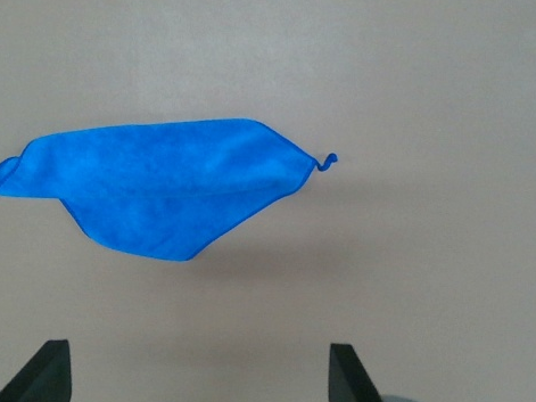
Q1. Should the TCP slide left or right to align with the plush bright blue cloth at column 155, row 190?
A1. left

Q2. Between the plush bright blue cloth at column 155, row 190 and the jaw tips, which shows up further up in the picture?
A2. the plush bright blue cloth at column 155, row 190

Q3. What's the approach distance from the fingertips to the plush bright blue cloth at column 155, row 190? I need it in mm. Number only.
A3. 380

